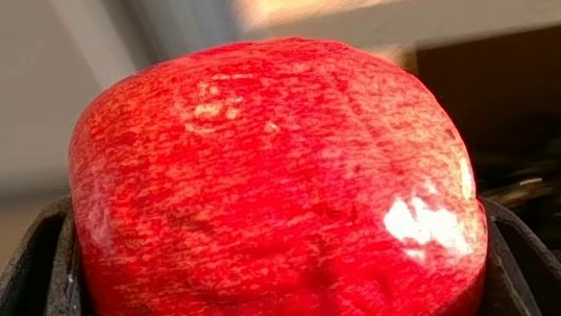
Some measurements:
<question>is pixel (115, 56) more distant from the lens than pixel (486, 3)
(a) Yes
(b) No</question>
<answer>(b)</answer>
<question>Find the depth of pixel (1, 27).
(a) 11 cm
(b) 34 cm
(c) 19 cm</question>
<answer>(b)</answer>
<question>How far off is pixel (102, 51) from whoever took this picture?
(a) 35 cm
(b) 74 cm
(c) 155 cm</question>
<answer>(a)</answer>
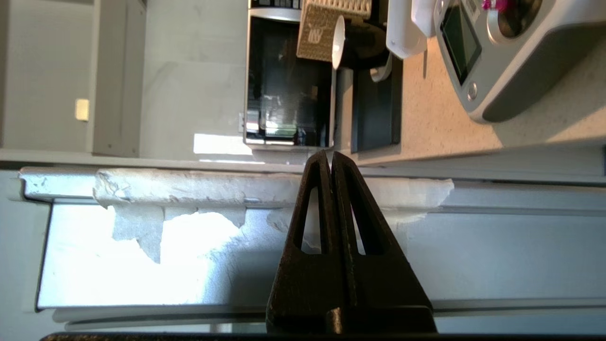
<question>is the countertop @ (440, 118) more distant from the lens than pixel (263, 139)
(a) No
(b) Yes</question>
<answer>(a)</answer>
<question>Find the depth of pixel (475, 33).
(a) 7 cm
(b) 27 cm
(c) 14 cm
(d) 4 cm</question>
<answer>(b)</answer>
<question>How far off is pixel (152, 85) from whoever took this picture?
(a) 495 cm
(b) 135 cm
(c) 258 cm</question>
<answer>(b)</answer>
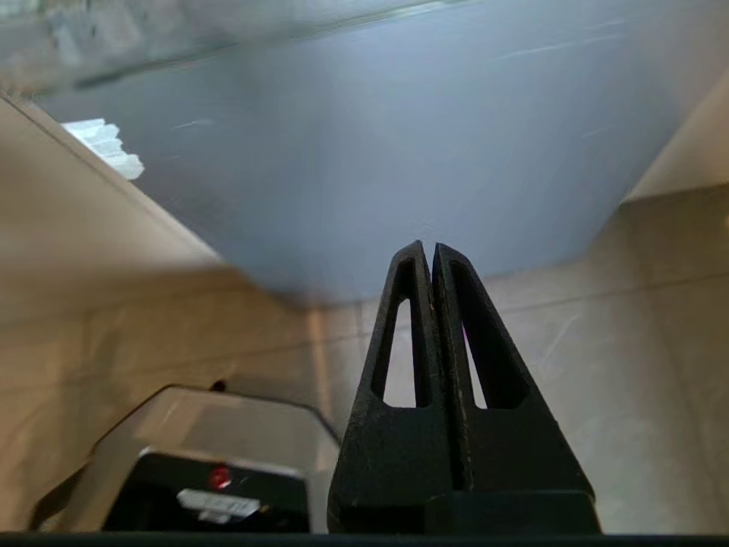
<question>is pixel (585, 55) more distant from the lens than the pale-blue bottom panel @ (371, 153)
(a) No
(b) Yes</question>
<answer>(a)</answer>
<question>Find the depth of pixel (203, 71).
(a) 13 cm
(b) 18 cm
(c) 27 cm
(d) 38 cm</question>
<answer>(d)</answer>
<question>How far off is pixel (165, 194) from whoever took this picture?
(a) 116 cm
(b) 54 cm
(c) 171 cm
(d) 79 cm</question>
<answer>(b)</answer>
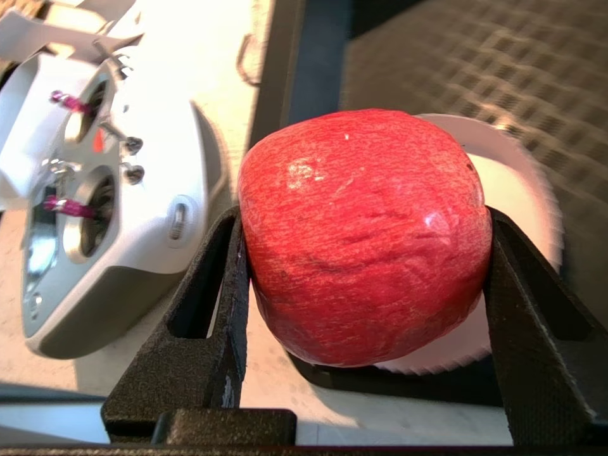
<question>is the pale bench @ (222, 50) more distant from the lens than pixel (26, 295)
(a) No
(b) Yes</question>
<answer>(b)</answer>
<question>Find the depth of pixel (11, 246).
(a) 87 cm
(b) 22 cm
(c) 44 cm</question>
<answer>(c)</answer>
<question>How far off is pixel (109, 307) from whoever took this picture?
(a) 24 cm
(b) 51 cm</question>
<answer>(a)</answer>
